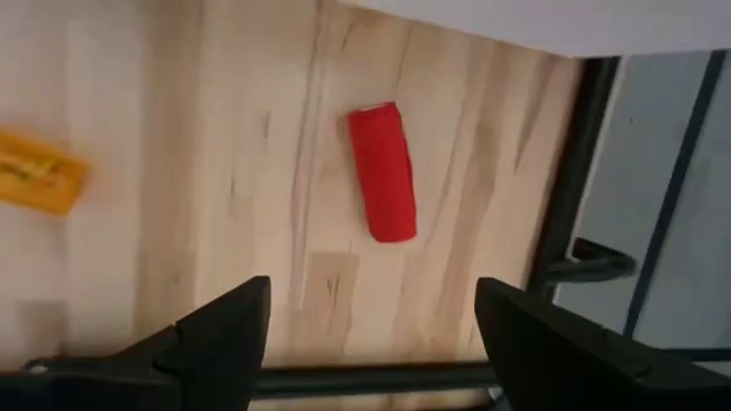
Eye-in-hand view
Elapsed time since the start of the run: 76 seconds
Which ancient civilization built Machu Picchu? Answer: The Inca
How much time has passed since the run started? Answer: 76 seconds
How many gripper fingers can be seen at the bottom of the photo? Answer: Two gripper fingers can be seen.
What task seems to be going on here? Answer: The gripper seems to be moving in to pick up an object from the wooden surface.
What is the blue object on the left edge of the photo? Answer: The object at the left edge is yellow-orange rather than blue, and it's too blurry to say exactly what it is.
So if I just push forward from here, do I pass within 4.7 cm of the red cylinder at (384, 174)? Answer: Yes
